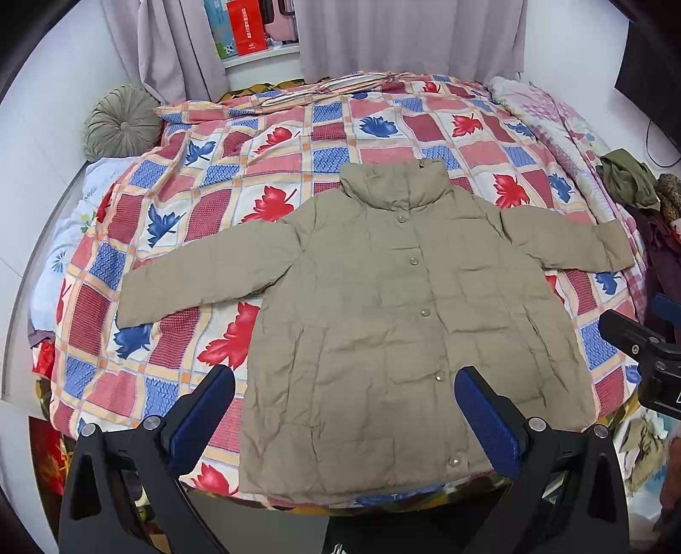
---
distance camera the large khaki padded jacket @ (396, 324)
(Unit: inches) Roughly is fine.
15
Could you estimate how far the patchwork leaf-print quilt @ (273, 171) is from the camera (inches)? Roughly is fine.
23
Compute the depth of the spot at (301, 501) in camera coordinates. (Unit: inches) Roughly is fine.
10
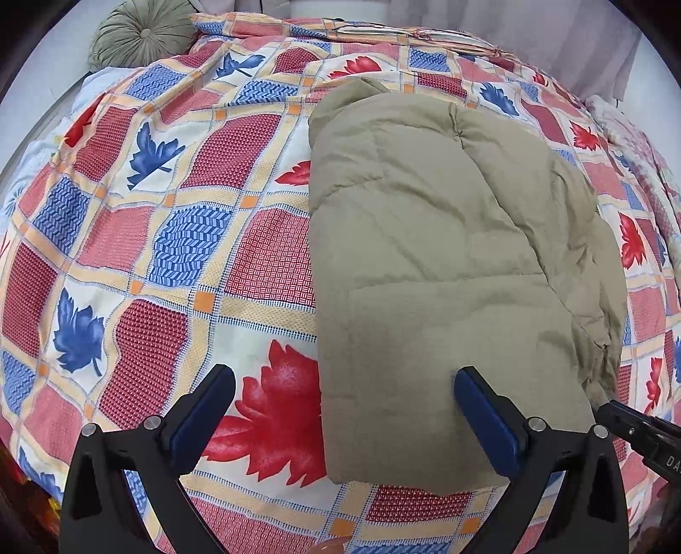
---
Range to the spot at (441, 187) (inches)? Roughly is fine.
6
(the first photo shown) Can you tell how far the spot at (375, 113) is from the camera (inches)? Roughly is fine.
26
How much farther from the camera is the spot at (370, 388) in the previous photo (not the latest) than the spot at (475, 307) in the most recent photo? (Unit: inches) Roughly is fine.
8
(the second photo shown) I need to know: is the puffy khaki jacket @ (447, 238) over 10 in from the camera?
No.
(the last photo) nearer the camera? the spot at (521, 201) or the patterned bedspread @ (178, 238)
spot at (521, 201)
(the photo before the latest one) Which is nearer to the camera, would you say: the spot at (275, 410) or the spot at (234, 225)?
spot at (275, 410)
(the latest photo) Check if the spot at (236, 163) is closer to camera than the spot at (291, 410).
No.
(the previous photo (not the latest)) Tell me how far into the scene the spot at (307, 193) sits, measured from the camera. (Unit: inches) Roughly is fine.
23
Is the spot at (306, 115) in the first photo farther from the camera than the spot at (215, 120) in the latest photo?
Yes.
